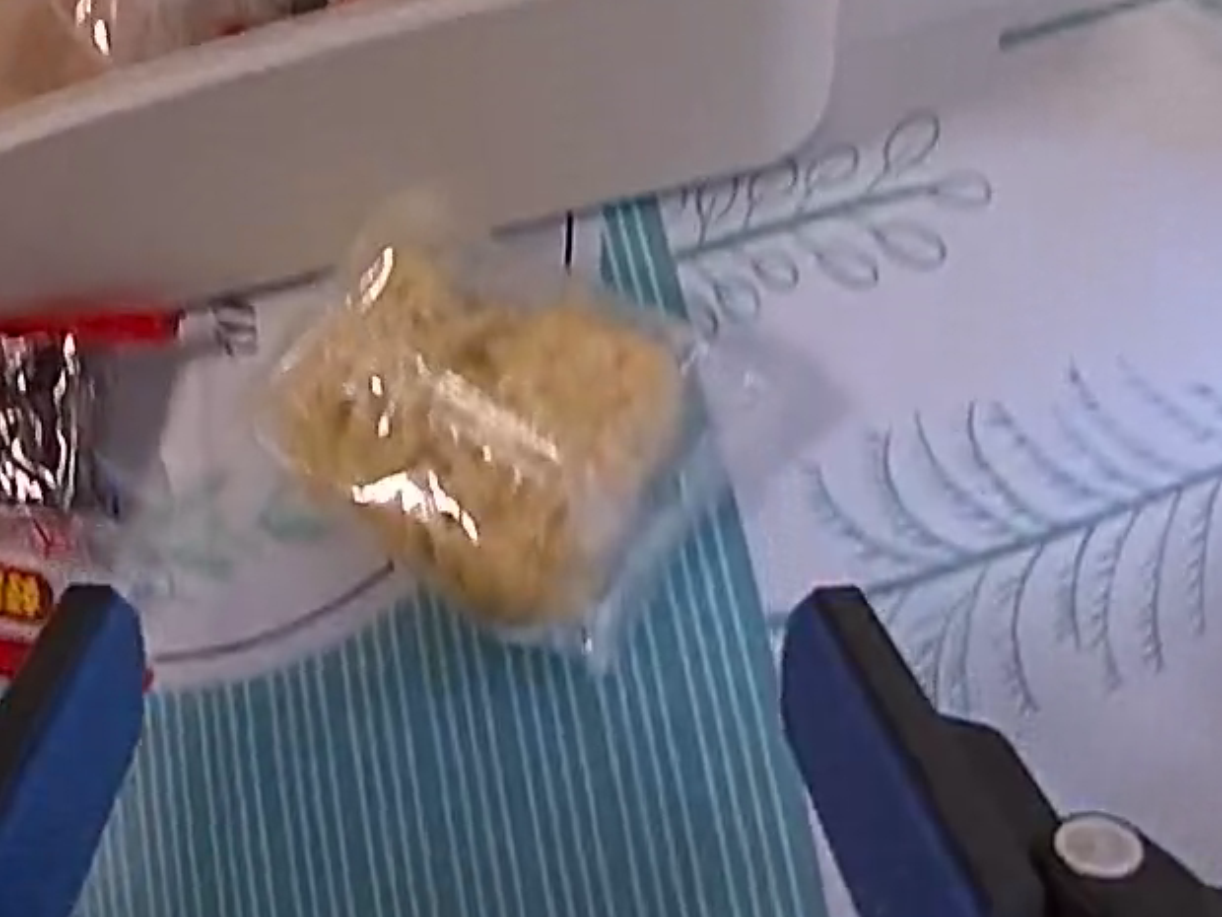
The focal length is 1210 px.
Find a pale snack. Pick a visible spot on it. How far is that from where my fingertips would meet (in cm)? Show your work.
Where the fingertips would meet: at (475, 622), depth ≈ 12.9 cm
Pale snack: at (495, 440), depth ≈ 21.6 cm
Ahead = object depth − fingertip depth = 21.6 − 12.9 = 8.7 cm
Right of the fingertips ≈ 0.4 cm
Down from the fingertips ≈ -0.9 cm
Straight-line distance = √(ahead² + right² + down²) = √(8.7² + 0.4² + (-0.9)²) = 8.8 cm
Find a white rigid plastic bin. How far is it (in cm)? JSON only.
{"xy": [659, 58], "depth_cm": 21.0}
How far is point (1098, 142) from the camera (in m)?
0.24
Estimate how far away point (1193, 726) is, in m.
0.18
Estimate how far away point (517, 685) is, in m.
0.23
